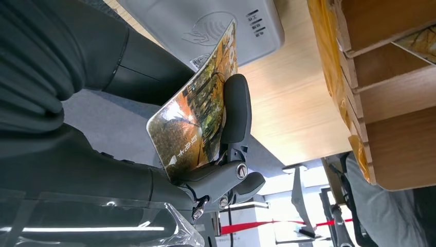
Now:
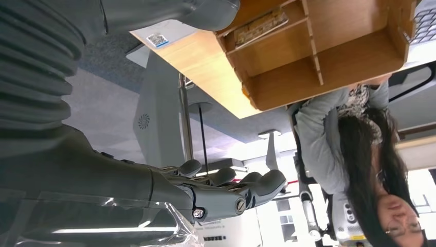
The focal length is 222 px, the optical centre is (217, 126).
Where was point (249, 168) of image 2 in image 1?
[270, 203]
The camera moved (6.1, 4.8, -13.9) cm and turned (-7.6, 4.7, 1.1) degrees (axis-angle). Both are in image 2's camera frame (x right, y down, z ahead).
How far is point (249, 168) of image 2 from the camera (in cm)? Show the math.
Same point in image 1: (270, 203)
Lens distortion: small
With the camera's turn undone = (270, 203) rotated by (7.6, -4.7, -1.1) degrees = (251, 170)
Shift in x = 251 − 249 = 2 px, too small to triangulate
Estimated depth ≈ 644.0 cm
